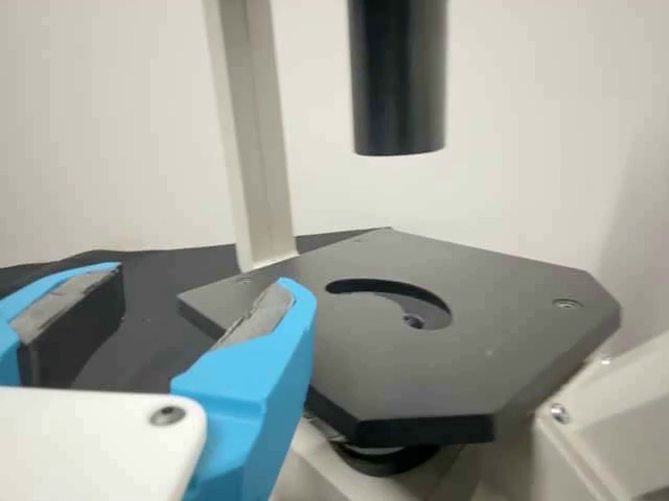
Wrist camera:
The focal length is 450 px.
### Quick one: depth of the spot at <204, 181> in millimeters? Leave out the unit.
1048

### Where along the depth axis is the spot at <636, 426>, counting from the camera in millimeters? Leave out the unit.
145

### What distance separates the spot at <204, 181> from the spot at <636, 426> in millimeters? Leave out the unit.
1009

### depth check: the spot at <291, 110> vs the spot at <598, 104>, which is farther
spot at <291, 110>

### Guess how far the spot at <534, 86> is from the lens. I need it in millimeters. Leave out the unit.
819

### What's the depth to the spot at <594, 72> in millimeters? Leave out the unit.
746

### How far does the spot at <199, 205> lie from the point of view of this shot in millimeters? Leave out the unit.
1063

